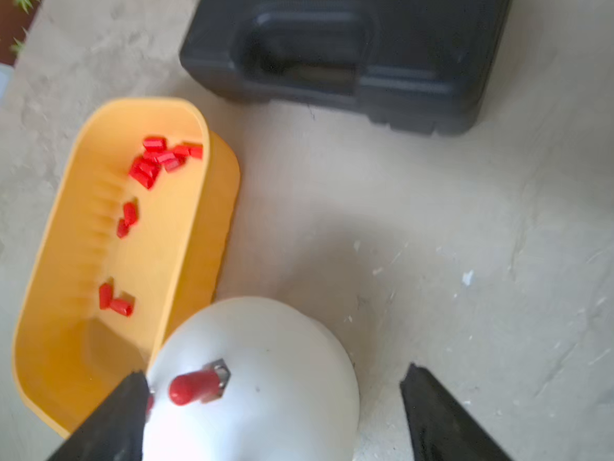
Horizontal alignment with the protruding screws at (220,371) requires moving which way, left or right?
Left
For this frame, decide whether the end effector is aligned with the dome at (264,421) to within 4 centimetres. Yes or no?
No
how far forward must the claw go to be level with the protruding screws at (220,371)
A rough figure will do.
Approx. 0.05 metres
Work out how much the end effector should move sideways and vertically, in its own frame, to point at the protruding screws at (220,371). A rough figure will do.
0.03 metres to the left, 0.05 metres down
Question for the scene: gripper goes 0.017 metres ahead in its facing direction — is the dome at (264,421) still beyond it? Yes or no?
Yes
